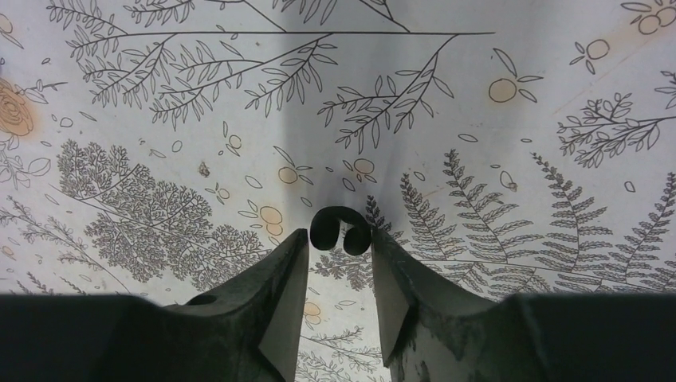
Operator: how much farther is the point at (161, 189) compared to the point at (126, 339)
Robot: 13.7 centimeters
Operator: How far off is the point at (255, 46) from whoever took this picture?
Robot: 12.6 centimeters
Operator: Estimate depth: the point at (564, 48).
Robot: 10.4 centimeters
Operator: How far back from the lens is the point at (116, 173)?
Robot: 17.2 centimeters
